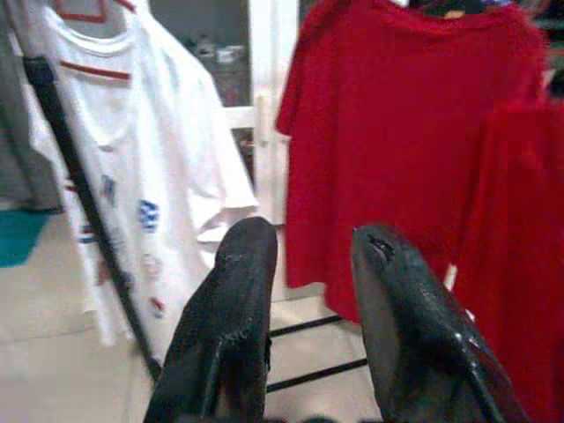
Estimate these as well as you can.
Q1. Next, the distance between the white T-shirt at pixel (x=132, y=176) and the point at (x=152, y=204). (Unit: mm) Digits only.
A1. 44

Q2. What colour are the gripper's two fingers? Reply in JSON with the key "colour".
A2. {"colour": "black"}

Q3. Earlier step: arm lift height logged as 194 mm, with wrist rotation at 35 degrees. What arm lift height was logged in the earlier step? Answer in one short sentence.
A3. The arm lift height was logged as 194 mm.

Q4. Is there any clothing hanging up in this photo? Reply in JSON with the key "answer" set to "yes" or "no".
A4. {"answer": "yes"}

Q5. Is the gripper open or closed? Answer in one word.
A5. Open

